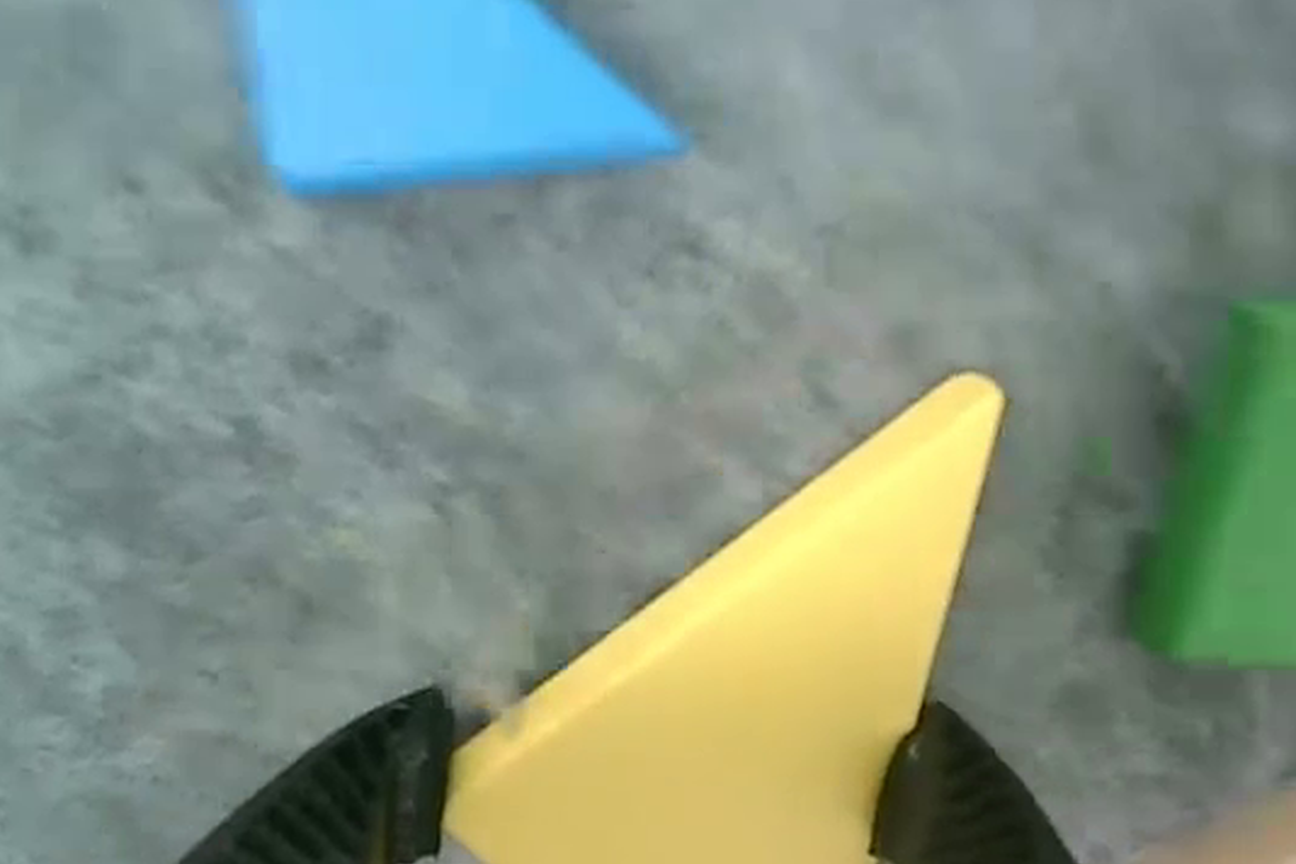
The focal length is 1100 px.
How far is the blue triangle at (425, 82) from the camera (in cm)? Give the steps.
Actual span ~ 3.3 cm
Endpoints: (248, 82), (624, 82)
Apparent span = 624 - 248 = 376 px
Distance = focal length * actual span / apparent span = 1100 * 3.3 / 376 = 9.7 cm
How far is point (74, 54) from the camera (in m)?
0.103
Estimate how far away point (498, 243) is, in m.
0.110
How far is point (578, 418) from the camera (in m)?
0.117
